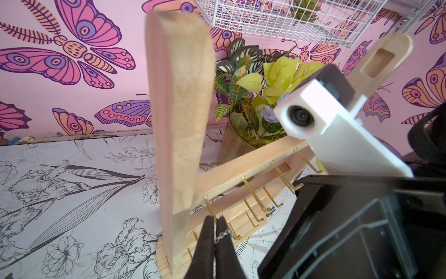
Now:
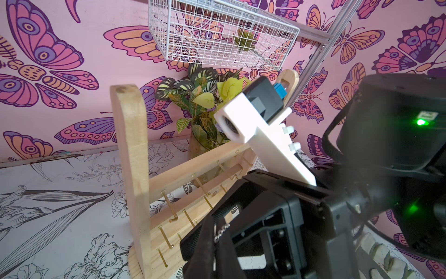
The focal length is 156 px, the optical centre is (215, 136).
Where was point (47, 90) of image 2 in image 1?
[88, 68]
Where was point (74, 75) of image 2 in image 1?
[112, 53]
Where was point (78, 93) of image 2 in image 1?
[116, 72]
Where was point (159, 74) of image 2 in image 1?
hidden
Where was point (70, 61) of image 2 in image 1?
[109, 37]
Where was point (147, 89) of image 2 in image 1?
hidden
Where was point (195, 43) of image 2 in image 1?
[238, 15]
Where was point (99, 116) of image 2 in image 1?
[134, 98]
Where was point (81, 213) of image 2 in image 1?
[114, 193]
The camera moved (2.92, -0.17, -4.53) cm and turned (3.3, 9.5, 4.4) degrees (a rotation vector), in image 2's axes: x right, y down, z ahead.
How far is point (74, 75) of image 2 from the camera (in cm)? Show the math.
Same point in image 1: (112, 53)
Lens distortion: small, but non-square pixels can throw off triangulation
Depth ≈ 34.3 cm
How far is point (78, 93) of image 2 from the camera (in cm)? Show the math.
Same point in image 1: (116, 72)
Lens distortion: small
Without the rotation = (116, 72) rotated by (-3.3, -9.5, -4.4) degrees = (73, 84)
Disparity in y = 84 - 93 = -9 px, too small to triangulate
Depth ≈ 36.6 cm
